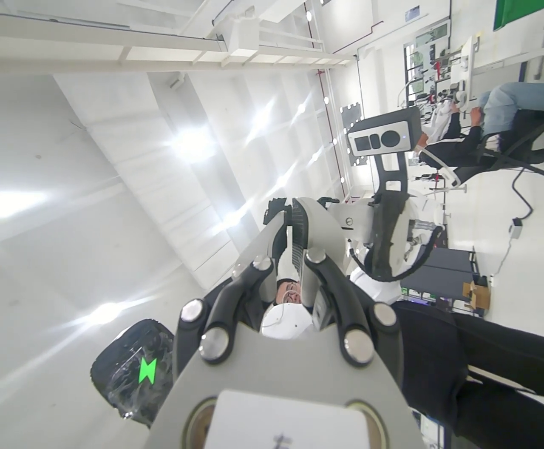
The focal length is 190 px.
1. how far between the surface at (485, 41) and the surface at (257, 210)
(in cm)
567.6 centimetres.
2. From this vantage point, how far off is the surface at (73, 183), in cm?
437.1 centimetres.
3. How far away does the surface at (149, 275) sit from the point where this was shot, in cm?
517.0 centimetres.
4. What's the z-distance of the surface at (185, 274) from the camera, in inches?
218.8 inches.
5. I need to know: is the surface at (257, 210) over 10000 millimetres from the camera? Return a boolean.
False
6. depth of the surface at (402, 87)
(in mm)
5499 millimetres.
